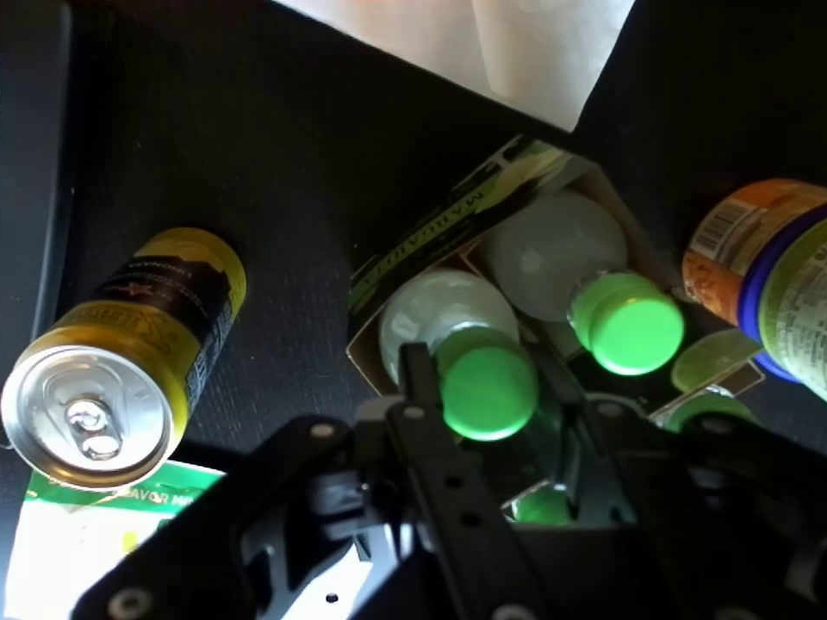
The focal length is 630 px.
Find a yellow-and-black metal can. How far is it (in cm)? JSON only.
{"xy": [127, 344], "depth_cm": 20.2}
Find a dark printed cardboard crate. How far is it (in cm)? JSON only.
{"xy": [446, 227], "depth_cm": 26.9}
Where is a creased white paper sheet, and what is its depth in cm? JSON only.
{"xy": [498, 52], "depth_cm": 28.9}
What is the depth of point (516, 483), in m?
0.204
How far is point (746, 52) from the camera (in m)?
0.301
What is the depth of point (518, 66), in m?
0.293
